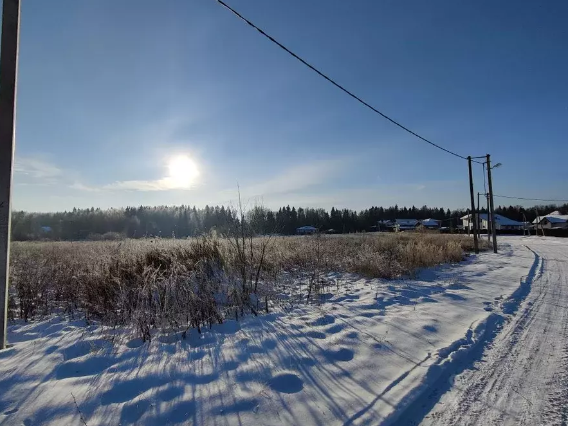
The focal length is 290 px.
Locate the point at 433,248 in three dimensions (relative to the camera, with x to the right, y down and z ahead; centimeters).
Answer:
(670, 162, 1270)

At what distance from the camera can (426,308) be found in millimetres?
5455

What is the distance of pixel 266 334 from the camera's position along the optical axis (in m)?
4.14

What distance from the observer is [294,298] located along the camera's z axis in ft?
20.0

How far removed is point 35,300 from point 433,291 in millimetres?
8250

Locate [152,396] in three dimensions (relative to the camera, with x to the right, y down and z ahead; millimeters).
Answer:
(-1196, 1679, 2574)

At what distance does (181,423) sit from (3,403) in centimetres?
156

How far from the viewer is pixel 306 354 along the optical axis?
11.4ft

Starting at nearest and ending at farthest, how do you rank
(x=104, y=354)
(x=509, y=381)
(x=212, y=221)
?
(x=509, y=381) → (x=104, y=354) → (x=212, y=221)

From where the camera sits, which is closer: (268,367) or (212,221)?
(268,367)

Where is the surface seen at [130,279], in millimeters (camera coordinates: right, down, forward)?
(-3141, 1395, 5934)

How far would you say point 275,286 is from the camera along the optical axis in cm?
676

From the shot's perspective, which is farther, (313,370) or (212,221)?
(212,221)

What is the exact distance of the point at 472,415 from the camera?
7.59ft

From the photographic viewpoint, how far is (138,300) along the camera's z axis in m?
4.50

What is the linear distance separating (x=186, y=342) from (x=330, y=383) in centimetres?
206

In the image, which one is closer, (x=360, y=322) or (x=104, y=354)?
(x=104, y=354)

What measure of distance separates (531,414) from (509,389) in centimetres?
40

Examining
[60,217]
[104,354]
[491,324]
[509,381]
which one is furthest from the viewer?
[60,217]

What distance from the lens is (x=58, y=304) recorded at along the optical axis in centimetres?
542

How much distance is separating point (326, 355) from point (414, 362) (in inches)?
40.1

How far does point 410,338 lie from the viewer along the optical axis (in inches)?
156

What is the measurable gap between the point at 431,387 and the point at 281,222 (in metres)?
5.54
